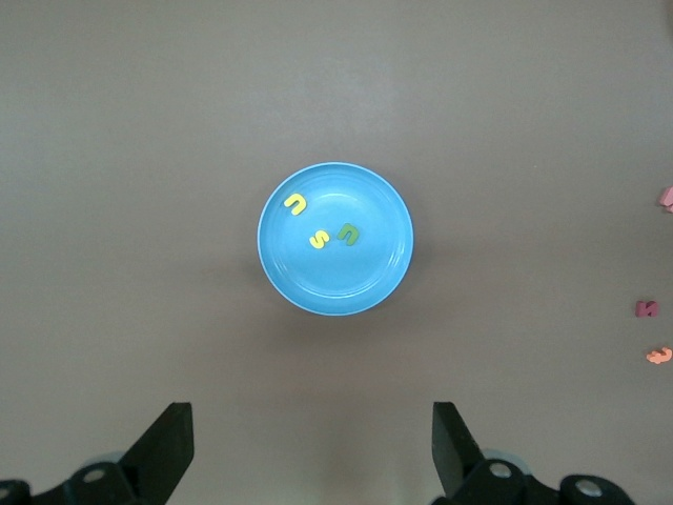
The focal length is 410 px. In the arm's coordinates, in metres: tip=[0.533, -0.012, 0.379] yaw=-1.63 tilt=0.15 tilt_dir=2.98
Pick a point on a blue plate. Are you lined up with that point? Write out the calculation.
Blue plate: at (334, 231)
Going straight down, the gripper lands at: (336, 235)
Offset right in the picture ≈ -0.001 m
Offset up in the picture ≈ 0.005 m
Picture right, in the arm's axes = (cos(yaw), sin(yaw)) = (cos(-1.63), sin(-1.63)) = (-0.059, -0.998)
Picture up, in the arm's axes = (-sin(yaw), cos(yaw)) = (0.998, -0.059)
Move = offset right × picture right + offset up × picture up = -0.001 × (-0.059, -0.998) + 0.005 × (0.998, -0.059) = (0.005, 0.001) m
Target = tip + move = (0.533, -0.012) + (0.005, 0.001) = (0.538, -0.011) m
Length of the move = √(0.005² + 0.001²) = 0.005 m
Lined up (within 0.02 m)? 0.005 < 0.02, so yes
